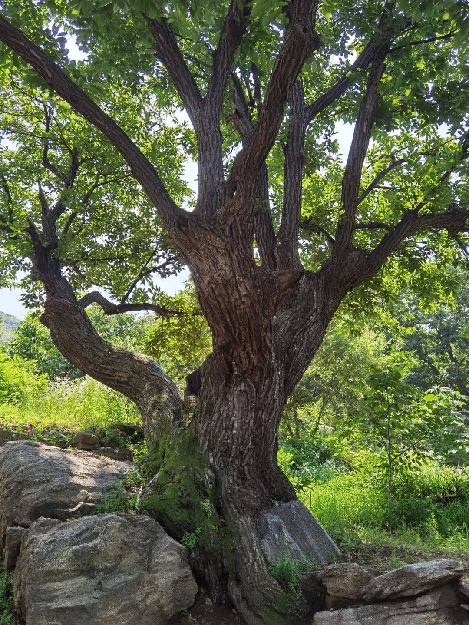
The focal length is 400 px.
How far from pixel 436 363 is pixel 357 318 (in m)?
21.2

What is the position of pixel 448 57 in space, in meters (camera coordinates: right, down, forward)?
(2.96, -3.51, 5.57)

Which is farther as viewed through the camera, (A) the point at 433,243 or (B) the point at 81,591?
(A) the point at 433,243

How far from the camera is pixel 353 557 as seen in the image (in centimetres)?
334

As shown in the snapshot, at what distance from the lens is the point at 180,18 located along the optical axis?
13.1 ft

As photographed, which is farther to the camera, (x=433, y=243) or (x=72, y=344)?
(x=433, y=243)

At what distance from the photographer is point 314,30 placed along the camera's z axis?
322 cm

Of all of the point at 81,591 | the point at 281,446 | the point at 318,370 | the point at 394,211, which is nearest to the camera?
the point at 81,591

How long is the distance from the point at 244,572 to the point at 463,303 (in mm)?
27137

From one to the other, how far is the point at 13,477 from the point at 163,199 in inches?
118

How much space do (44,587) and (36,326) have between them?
20.1m

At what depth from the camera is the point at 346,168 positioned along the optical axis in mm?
5215

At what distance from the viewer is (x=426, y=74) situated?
499 centimetres

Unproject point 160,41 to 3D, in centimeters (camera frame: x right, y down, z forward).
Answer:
(-79, -292, 436)

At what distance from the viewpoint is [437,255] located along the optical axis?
7.70m

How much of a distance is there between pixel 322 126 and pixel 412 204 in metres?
1.99

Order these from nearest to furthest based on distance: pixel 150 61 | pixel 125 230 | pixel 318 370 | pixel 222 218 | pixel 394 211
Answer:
1. pixel 222 218
2. pixel 150 61
3. pixel 394 211
4. pixel 125 230
5. pixel 318 370

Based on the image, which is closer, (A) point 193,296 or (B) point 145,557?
(B) point 145,557

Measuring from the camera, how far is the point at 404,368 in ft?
17.0

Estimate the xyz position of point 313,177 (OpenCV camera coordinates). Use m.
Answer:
(1.50, -2.55, 7.64)

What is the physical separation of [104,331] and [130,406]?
17.6 m

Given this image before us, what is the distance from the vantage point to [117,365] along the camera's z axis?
5.07 metres

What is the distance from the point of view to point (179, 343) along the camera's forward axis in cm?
816
